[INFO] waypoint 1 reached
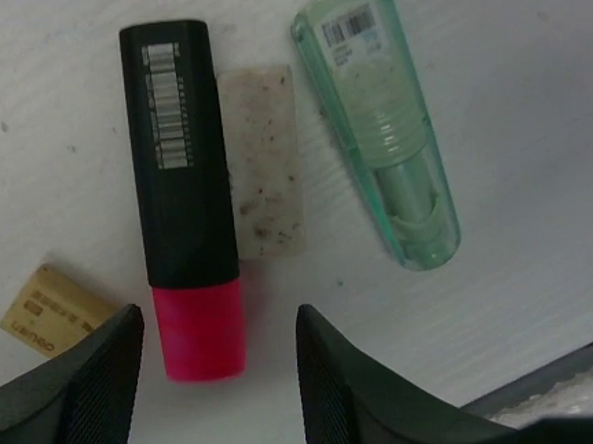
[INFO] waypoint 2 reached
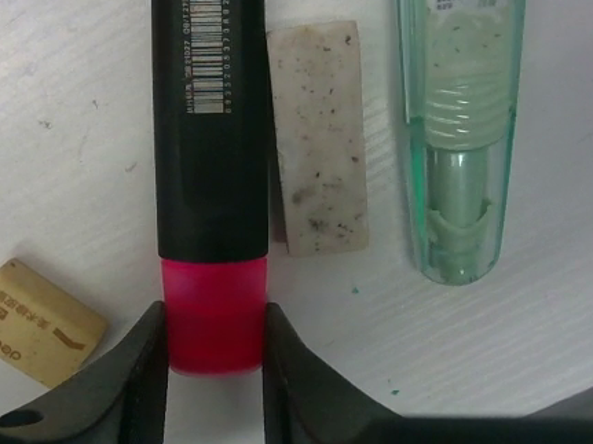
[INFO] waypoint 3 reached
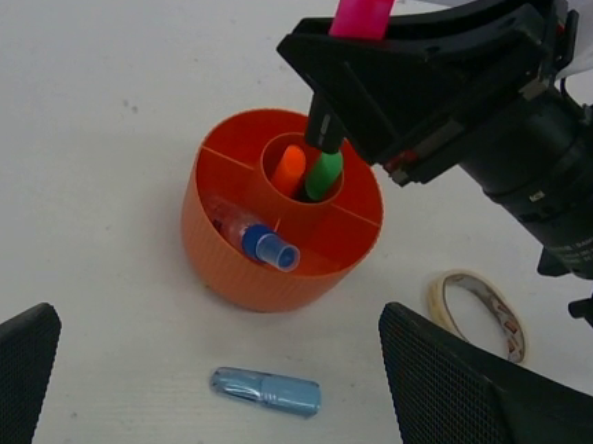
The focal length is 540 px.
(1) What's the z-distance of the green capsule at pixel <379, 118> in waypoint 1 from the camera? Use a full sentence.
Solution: Looking through the camera, the green capsule at pixel <379, 118> in waypoint 1 is about 145 millimeters away.
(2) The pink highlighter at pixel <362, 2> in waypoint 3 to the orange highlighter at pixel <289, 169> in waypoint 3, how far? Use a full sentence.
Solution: The segment joining the pink highlighter at pixel <362, 2> in waypoint 3 and the orange highlighter at pixel <289, 169> in waypoint 3 has a length of 125 millimeters.
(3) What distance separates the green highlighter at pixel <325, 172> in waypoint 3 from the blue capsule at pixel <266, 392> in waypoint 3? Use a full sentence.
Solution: The 3D distance between the green highlighter at pixel <325, 172> in waypoint 3 and the blue capsule at pixel <266, 392> in waypoint 3 comes to 169 millimeters.
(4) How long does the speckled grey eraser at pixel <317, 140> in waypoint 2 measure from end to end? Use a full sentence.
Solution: Judging from the image, the speckled grey eraser at pixel <317, 140> in waypoint 2 is about 54 millimeters long.
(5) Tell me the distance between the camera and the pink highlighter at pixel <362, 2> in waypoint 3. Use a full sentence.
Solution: The z-distance from the camera to the pink highlighter at pixel <362, 2> in waypoint 3 is 253 millimeters.
